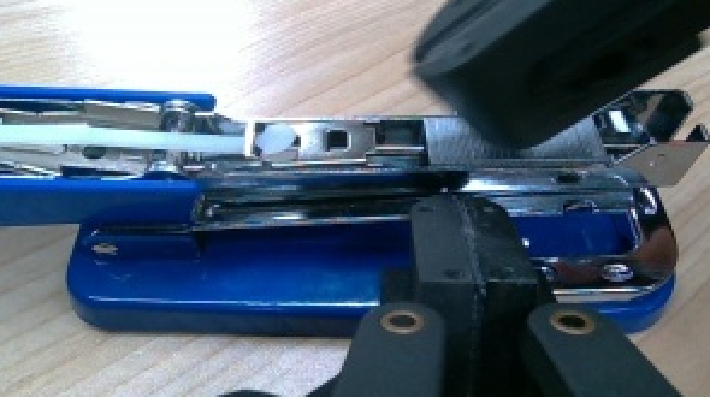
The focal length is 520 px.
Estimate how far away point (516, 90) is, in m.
0.080
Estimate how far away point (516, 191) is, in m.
0.100
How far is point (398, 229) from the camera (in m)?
0.111
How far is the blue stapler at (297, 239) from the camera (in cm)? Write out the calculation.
Actual size ≈ 4.4 cm
Edge pixels: (296, 333), (299, 119)
Apparent size = sqrt((299 - 296)^2 + (333 - 119)^2) = 214 px
Distance from the camera = focal length * actual size / apparent size = 520 * 4.4 / 214 = 10.7 cm
